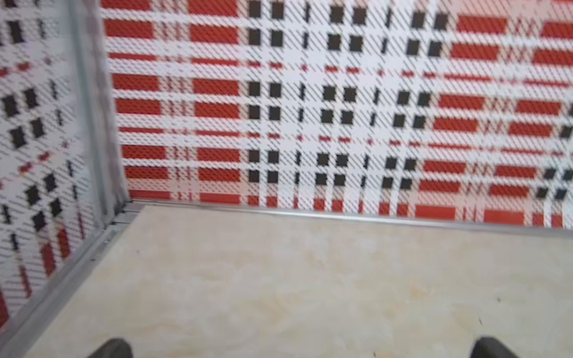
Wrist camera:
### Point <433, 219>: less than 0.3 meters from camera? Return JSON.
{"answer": false}

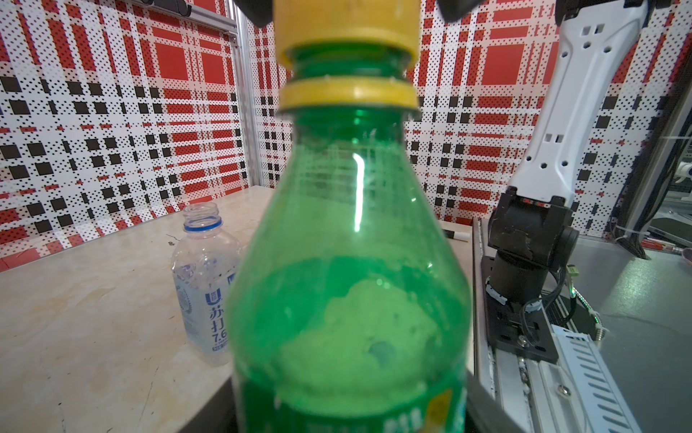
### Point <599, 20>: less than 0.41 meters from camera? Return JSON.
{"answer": true}

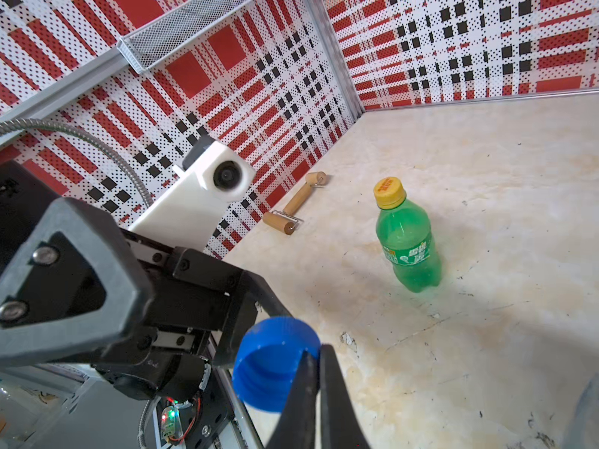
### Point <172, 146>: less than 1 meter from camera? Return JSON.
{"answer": true}

